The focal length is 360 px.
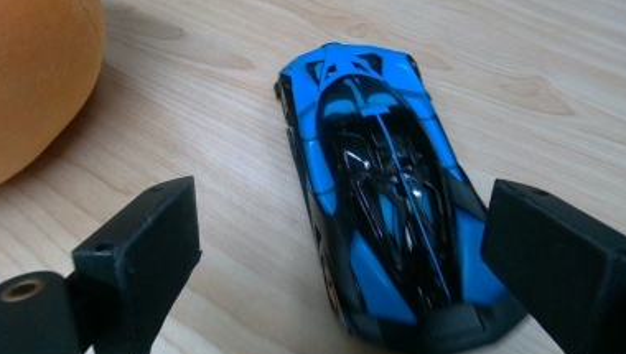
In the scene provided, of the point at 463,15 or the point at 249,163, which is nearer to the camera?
the point at 249,163

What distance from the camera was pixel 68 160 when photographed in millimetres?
168

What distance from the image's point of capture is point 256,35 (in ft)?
0.699

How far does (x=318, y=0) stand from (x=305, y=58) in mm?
79

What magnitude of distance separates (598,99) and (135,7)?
0.276 metres

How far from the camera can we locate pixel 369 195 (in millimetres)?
134

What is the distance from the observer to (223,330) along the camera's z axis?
13.6cm

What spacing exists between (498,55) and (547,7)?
6.2 centimetres

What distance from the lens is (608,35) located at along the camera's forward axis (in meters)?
0.223

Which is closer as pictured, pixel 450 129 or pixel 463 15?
pixel 450 129

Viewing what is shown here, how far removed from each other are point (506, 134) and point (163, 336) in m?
0.184

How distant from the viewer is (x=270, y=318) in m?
0.138

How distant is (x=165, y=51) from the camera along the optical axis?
0.670ft

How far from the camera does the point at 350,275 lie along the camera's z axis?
0.125m

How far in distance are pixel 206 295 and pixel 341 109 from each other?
0.095 m

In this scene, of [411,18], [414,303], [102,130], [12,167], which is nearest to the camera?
[414,303]

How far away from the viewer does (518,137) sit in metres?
0.184

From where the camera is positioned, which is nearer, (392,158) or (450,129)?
(392,158)

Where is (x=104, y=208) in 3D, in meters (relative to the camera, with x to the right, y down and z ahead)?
(-0.094, 0.014, 0.157)

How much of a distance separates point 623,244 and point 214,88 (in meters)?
0.178

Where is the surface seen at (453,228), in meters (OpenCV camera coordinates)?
(0.051, 0.019, 0.130)

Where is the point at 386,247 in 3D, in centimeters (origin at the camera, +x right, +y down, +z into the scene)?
(2.6, 2.5, 12.6)

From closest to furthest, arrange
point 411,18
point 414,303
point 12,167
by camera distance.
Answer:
point 414,303 < point 12,167 < point 411,18
